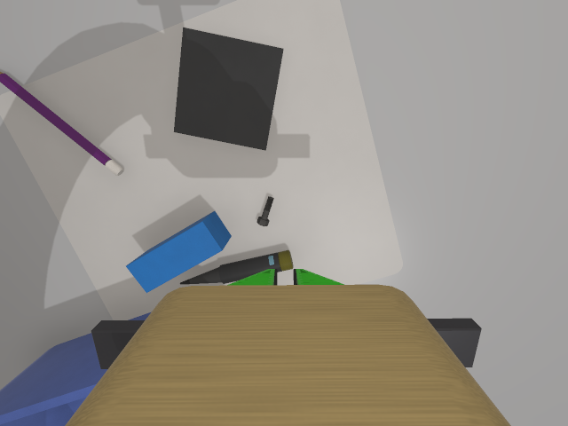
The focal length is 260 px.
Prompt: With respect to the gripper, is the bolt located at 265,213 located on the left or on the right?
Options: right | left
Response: left

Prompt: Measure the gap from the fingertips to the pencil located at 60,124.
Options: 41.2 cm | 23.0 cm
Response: 23.0 cm

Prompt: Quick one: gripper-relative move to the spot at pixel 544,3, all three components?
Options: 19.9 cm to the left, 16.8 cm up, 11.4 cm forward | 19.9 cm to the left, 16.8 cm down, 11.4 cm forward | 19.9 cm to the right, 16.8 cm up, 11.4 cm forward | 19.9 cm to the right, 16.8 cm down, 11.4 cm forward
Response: 19.9 cm to the right, 16.8 cm up, 11.4 cm forward

